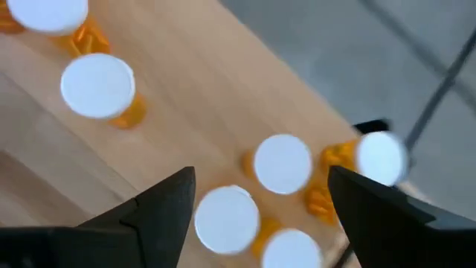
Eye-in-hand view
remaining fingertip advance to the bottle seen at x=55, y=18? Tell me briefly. Around 83mm forward.
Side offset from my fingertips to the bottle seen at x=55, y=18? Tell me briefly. Should be 138mm left.
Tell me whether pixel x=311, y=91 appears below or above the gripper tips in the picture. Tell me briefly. In the picture, pixel x=311, y=91 is above the gripper tips.
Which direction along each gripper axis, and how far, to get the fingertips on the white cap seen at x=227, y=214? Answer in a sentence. In the gripper's frame, the offset from the fingertips to the white cap seen at x=227, y=214 is 21mm left, 52mm down and 36mm forward.
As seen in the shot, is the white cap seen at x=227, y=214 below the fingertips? Yes.
